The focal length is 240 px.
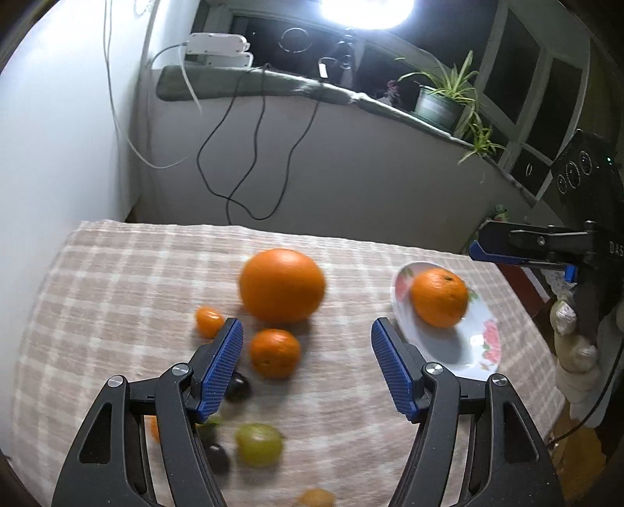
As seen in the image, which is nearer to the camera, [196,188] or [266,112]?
[266,112]

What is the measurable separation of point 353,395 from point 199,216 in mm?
538

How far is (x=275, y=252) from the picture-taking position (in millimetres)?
198

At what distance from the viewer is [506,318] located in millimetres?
318

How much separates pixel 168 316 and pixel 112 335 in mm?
61

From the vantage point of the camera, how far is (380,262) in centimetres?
33.0

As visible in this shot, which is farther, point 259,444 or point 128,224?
point 128,224

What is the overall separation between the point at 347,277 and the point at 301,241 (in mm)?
78

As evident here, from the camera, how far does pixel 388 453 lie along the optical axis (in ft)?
0.468

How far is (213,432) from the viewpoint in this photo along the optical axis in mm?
133

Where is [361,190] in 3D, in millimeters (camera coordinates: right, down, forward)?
(146, -184, 613)

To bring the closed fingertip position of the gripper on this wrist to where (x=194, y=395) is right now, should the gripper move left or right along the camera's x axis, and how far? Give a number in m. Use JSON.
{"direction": "left", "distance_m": 0.038}

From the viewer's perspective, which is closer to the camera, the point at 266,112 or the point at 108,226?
the point at 108,226

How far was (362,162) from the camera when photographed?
0.555 m

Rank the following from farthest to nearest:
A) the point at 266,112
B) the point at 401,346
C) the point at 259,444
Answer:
the point at 266,112, the point at 259,444, the point at 401,346

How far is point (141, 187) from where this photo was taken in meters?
0.472

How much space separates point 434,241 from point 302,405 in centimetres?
83.8

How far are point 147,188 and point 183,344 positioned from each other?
0.485 meters

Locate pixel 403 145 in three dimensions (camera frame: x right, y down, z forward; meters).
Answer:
(0.248, -0.294, 0.536)

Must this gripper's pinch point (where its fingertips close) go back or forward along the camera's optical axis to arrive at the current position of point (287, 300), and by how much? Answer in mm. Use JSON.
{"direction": "forward", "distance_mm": 56}

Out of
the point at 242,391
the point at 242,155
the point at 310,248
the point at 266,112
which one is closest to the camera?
the point at 242,391

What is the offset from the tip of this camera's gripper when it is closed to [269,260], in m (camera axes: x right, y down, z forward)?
(-0.030, -0.034, 0.060)

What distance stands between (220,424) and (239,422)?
0.015 m

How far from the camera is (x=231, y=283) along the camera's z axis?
237 mm

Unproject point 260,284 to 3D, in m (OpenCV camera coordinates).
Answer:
(-0.036, 0.020, 0.183)

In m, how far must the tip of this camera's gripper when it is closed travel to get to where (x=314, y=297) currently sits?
0.069

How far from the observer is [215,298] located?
21.8 cm
